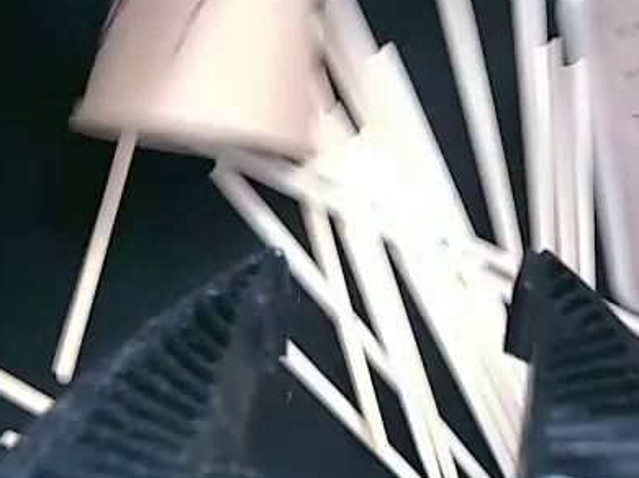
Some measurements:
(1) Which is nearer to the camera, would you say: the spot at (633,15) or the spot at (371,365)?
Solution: spot at (633,15)
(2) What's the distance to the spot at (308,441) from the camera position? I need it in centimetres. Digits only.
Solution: 28.7
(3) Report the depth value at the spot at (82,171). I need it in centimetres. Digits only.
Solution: 25.5
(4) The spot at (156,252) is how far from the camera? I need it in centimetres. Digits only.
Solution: 26.4
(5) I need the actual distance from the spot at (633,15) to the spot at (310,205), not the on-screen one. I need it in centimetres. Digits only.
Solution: 13.0
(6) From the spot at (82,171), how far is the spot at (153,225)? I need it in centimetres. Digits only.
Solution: 3.0
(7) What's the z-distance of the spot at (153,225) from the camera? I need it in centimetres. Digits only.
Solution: 26.2
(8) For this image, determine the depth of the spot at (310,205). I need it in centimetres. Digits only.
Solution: 27.1
